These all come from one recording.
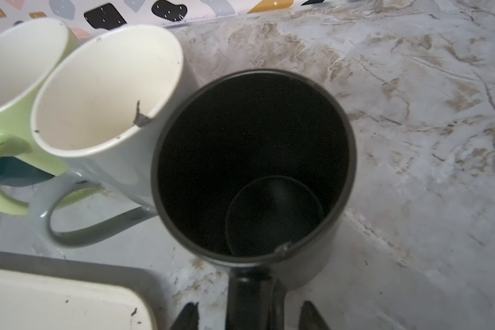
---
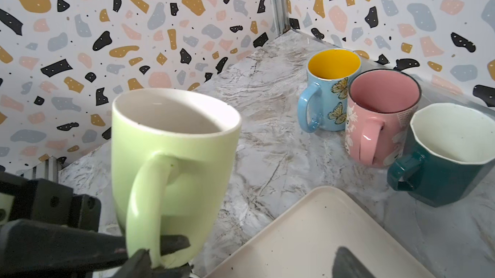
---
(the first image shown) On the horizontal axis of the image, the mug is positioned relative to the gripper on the left.
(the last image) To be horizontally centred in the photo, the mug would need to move left.
